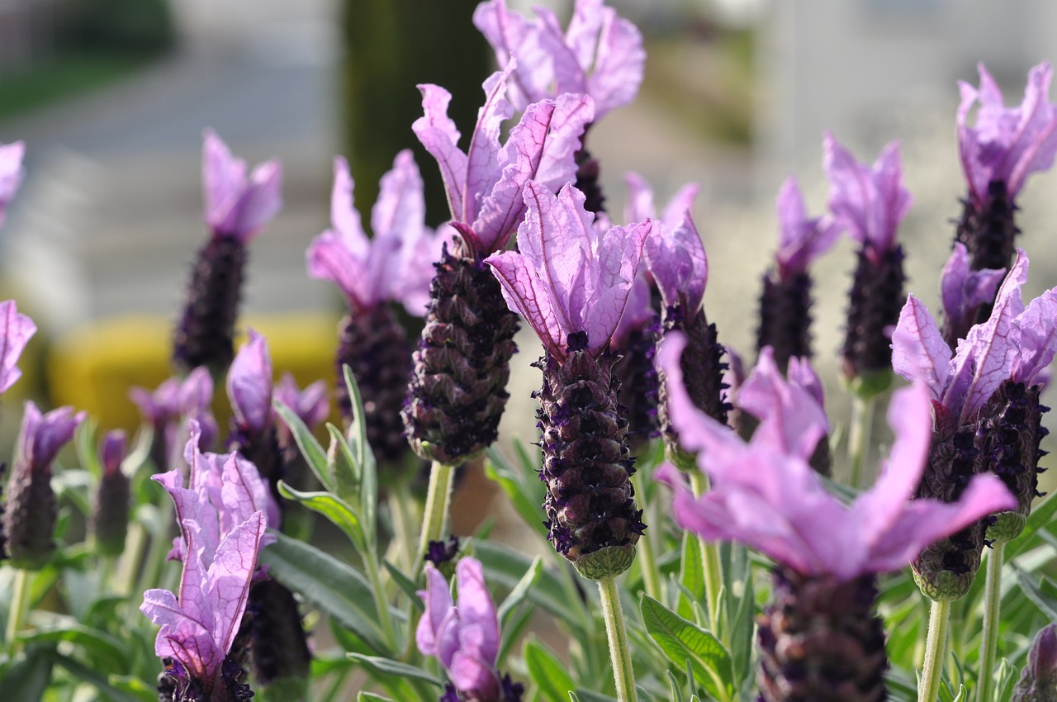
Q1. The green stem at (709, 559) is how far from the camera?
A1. Roughly 28.7 cm.

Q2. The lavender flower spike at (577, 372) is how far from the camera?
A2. Roughly 24.5 cm.

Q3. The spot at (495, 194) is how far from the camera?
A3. Roughly 25.9 cm.

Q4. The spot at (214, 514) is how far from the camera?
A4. Roughly 25.7 cm.

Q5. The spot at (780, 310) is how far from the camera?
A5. Roughly 33.9 cm.

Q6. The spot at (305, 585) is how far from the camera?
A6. Roughly 28.7 cm.

